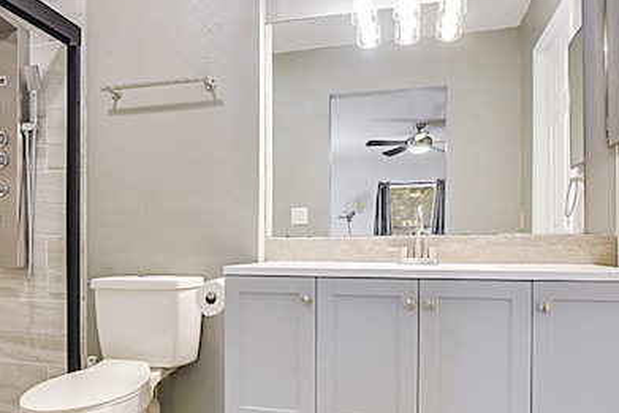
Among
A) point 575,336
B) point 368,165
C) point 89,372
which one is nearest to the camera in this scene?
point 575,336

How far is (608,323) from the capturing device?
4.75 feet

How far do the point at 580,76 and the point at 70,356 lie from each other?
2.45 meters

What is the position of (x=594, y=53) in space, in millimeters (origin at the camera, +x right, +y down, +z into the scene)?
(1069, -573, 2028)

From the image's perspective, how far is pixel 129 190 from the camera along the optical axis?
2.36m

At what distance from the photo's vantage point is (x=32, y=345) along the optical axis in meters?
2.42

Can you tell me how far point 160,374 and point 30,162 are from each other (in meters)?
1.22

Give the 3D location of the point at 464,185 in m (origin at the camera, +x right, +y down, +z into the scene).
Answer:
(0.62, -0.08, 2.12)

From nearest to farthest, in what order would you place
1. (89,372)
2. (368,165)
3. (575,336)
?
(575,336)
(89,372)
(368,165)

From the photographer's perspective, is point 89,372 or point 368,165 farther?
point 368,165

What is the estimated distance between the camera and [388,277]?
63.3 inches

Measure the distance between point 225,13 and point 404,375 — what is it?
66.5 inches

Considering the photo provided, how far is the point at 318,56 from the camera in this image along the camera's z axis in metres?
2.29

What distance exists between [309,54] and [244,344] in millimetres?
1283

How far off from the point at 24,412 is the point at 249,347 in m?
0.71

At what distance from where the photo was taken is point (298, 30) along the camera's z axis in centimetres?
229

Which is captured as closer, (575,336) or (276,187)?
(575,336)

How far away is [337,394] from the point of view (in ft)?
5.30

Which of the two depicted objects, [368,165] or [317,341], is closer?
[317,341]

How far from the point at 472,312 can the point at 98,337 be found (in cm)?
159

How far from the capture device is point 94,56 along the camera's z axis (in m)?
2.45

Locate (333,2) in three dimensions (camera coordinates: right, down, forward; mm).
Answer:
(98, -868, 2270)

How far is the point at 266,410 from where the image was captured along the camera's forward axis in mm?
1673
